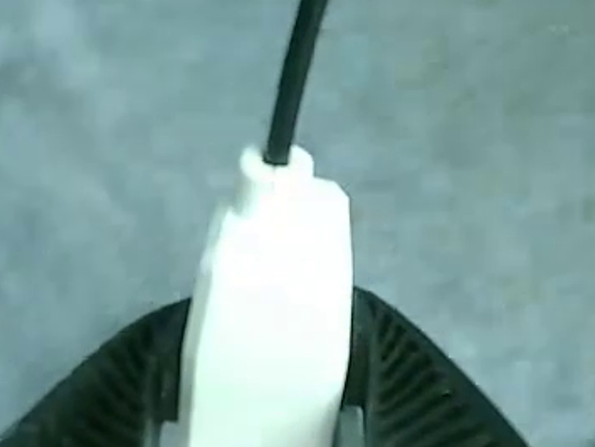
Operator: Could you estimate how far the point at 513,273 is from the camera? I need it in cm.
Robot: Looks like 20.0cm.
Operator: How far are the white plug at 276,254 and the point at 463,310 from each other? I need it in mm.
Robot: 102mm or so.
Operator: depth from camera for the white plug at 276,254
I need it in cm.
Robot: Its depth is about 11.1cm.
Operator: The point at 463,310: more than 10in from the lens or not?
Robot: no
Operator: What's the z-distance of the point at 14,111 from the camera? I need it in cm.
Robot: Close to 16.6cm.
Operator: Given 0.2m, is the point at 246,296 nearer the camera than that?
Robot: yes
